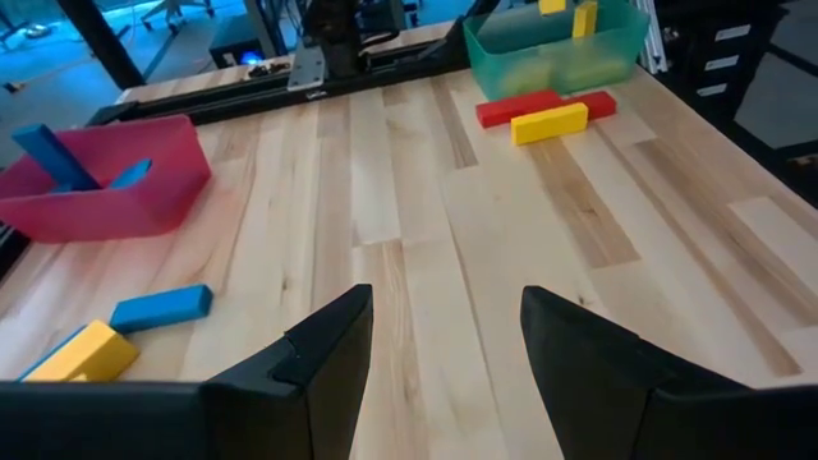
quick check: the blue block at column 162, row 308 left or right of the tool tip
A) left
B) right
A) left
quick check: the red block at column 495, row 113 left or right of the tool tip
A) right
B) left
A) right
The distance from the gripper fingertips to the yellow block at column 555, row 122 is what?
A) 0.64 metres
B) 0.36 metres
B) 0.36 metres
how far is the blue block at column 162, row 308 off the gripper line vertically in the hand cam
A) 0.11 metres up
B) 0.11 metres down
B) 0.11 metres down
